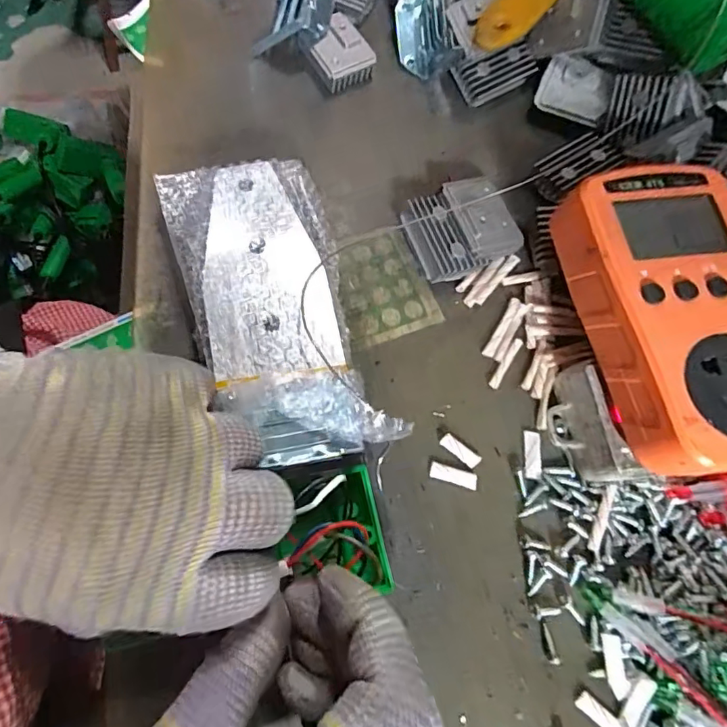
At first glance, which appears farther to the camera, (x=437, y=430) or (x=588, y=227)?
(x=437, y=430)

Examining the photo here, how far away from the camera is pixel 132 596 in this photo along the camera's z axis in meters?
0.140

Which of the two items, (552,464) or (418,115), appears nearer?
(552,464)

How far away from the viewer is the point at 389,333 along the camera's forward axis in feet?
0.892

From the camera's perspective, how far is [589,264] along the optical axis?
237 millimetres

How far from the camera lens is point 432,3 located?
29.8 cm

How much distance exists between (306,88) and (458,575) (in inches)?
10.87

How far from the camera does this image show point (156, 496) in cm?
14.3

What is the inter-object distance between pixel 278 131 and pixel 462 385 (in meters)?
0.179

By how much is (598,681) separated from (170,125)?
35.0cm

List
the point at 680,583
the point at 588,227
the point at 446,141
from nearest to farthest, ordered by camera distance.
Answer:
the point at 588,227 → the point at 680,583 → the point at 446,141

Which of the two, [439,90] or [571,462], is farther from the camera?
[439,90]

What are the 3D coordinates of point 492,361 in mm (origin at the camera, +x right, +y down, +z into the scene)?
(63, -3, 278)

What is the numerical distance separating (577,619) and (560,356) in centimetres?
11.9

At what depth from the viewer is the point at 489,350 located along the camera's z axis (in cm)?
27.8

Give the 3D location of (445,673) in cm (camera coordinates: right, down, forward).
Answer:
(3.1, 13.1, 24.2)

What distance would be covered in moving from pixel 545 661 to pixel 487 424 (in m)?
0.102

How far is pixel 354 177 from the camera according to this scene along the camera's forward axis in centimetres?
29.0

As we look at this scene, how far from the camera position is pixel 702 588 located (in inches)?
10.25

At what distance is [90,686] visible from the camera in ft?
0.890

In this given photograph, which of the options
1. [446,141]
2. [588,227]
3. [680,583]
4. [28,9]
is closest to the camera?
[588,227]

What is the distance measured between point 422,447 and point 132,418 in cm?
15.0

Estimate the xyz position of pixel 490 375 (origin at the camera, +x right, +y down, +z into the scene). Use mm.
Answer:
(61, 4, 276)
